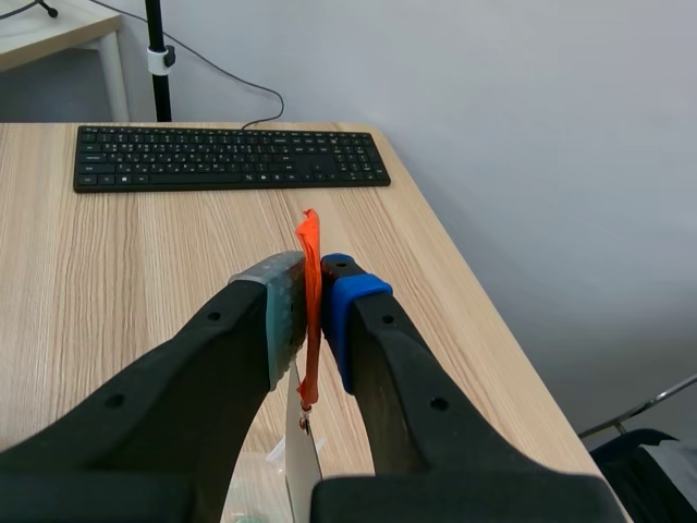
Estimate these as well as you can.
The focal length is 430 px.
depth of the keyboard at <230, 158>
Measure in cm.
58.2
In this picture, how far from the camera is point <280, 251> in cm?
51.7
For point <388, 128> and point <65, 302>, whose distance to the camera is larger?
point <388, 128>
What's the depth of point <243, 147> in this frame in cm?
60.2
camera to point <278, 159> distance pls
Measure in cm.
60.4
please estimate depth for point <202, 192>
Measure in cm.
55.0
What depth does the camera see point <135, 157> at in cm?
54.1
